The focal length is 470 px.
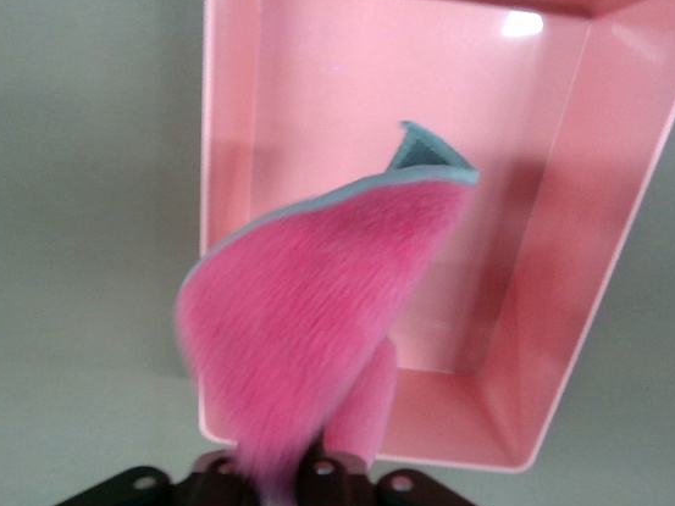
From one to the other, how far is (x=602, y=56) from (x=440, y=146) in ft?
0.67

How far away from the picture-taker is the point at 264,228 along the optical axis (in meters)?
0.14

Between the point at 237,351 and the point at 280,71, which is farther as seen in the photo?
the point at 280,71

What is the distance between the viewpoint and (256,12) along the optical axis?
312 mm

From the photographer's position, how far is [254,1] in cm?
30.4

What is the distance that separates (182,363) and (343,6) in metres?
0.32

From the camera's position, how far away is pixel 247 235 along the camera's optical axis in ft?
0.47

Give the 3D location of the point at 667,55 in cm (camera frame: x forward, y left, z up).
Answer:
(25.4, -17.3, 10.4)

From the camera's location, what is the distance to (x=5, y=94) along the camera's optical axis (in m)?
0.33

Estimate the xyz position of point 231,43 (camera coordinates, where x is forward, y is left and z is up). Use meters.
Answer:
(0.261, 0.059, 0.116)

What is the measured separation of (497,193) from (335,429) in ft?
0.86

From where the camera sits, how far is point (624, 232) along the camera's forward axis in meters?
0.27

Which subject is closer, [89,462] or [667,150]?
[667,150]

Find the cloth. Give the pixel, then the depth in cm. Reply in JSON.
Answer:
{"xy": [308, 320], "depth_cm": 13.5}

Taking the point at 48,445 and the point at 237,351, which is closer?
the point at 237,351

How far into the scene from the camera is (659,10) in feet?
0.85

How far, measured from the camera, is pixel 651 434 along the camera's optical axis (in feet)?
1.50

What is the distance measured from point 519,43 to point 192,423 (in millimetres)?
425
